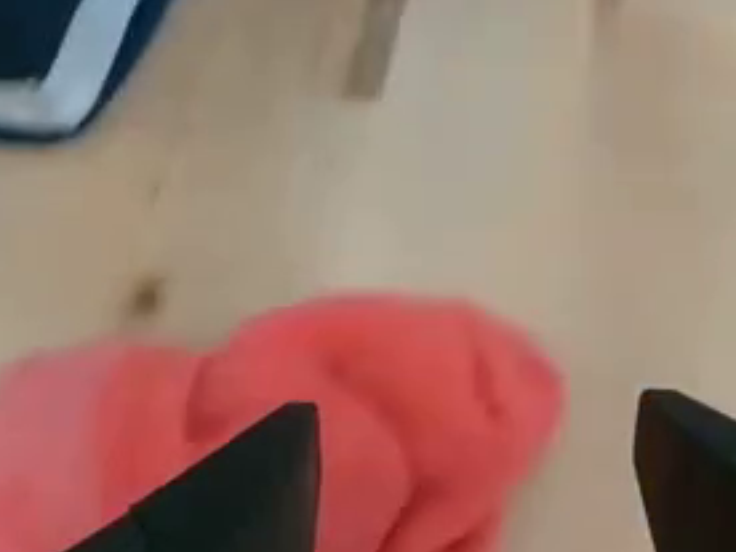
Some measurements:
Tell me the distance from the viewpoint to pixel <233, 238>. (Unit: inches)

7.3 in

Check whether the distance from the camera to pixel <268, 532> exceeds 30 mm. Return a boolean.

True

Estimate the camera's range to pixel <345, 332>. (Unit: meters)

0.156 m

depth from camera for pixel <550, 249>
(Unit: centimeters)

18.4 cm

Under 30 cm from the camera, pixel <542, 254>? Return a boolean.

True

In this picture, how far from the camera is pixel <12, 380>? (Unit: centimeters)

16.8 cm

